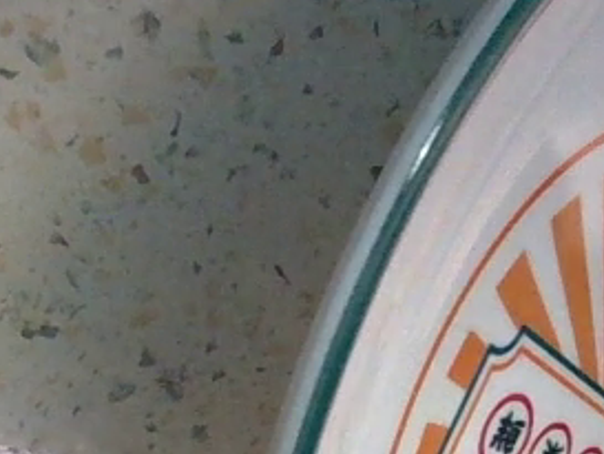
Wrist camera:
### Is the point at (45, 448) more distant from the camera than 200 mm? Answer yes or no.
No.

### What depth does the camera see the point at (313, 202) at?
About 129 mm.

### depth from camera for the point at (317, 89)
About 125 mm.

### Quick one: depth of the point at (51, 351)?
About 117 mm.

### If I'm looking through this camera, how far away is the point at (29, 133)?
About 110 mm.

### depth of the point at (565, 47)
About 114 mm.

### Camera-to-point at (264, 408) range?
About 134 mm.

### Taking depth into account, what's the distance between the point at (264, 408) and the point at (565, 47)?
About 67 mm.

